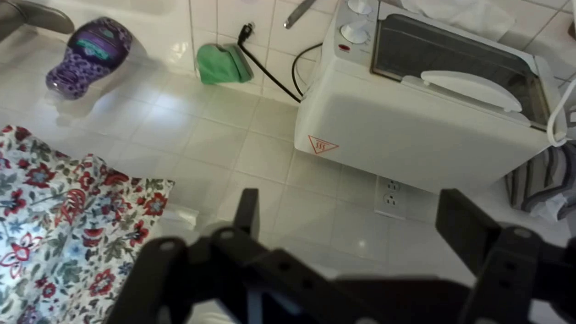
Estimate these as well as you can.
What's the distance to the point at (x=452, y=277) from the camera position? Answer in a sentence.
From the lens, the point at (x=452, y=277) is about 65.5 centimetres away.
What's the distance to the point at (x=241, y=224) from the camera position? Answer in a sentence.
From the lens, the point at (x=241, y=224) is about 12.5 centimetres away.
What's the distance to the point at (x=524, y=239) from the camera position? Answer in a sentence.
From the lens, the point at (x=524, y=239) is about 11.1 centimetres away.
